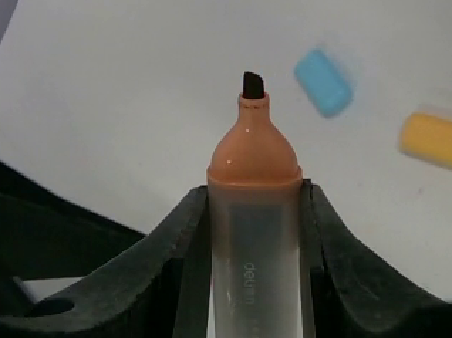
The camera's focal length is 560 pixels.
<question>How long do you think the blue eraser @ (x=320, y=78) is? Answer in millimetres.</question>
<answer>I make the blue eraser @ (x=320, y=78) about 43 mm.</answer>
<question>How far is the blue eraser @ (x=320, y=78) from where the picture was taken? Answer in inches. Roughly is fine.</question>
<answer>I'd say 14 in.</answer>
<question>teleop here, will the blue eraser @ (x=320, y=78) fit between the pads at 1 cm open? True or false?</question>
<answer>False.</answer>
